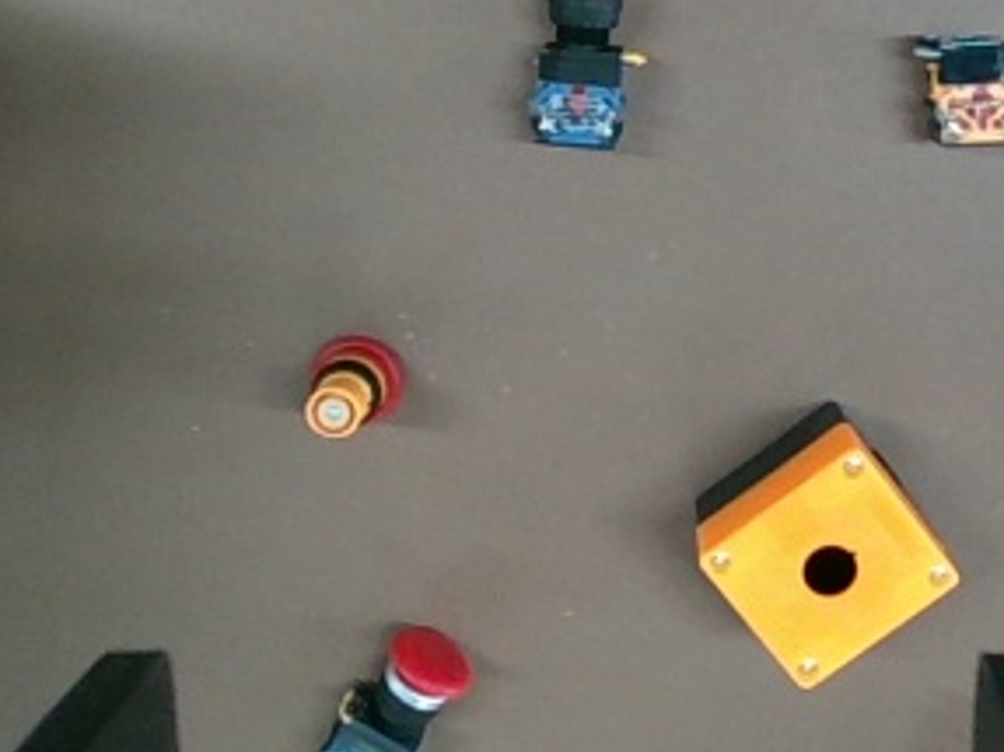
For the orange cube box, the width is 8 cm.
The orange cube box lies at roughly 53 cm from the camera.
